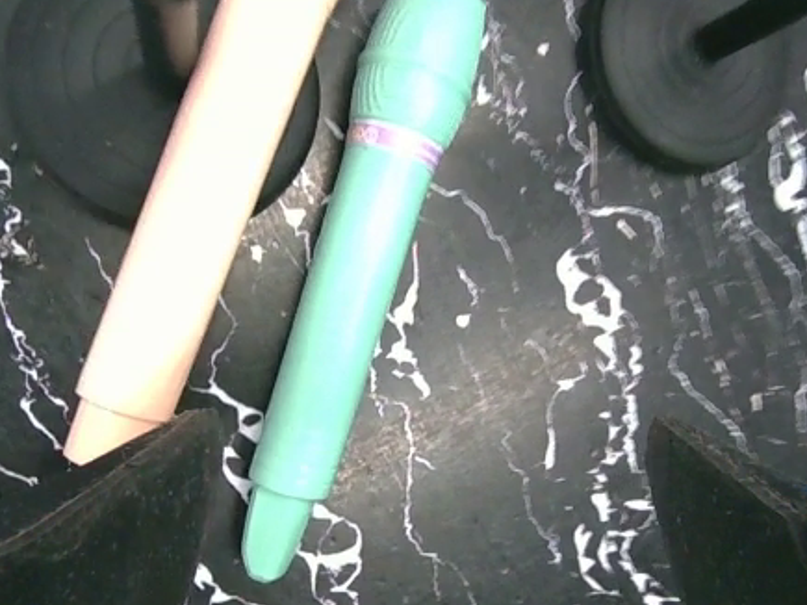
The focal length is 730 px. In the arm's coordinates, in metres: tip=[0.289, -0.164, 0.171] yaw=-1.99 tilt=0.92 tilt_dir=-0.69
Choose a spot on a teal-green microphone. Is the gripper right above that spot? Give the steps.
Teal-green microphone: pixel (416, 65)
Spot straight below the gripper: (323, 390)
Gap right in the image ≈ 0.031 m
Gap up in the image ≈ 0.118 m
Image right, in the arm's axes = (cos(yaw), sin(yaw)) = (cos(-1.99), sin(-1.99)) = (-0.407, -0.913)
Image up, in the arm's axes = (-sin(yaw), cos(yaw)) = (0.913, -0.407)
Move = gap right × image right + gap up × image up = 0.031 × (-0.407, -0.913) + 0.118 × (0.913, -0.407) = (0.095, -0.076) m
New position = tip + move = (0.289, -0.164) + (0.095, -0.076) = (0.384, -0.240) m
Distance to move = √(0.095² + (-0.076)²) = 0.122 m
Lined up (within 0.02 m)? 0.122 ≥ 0.02, so no
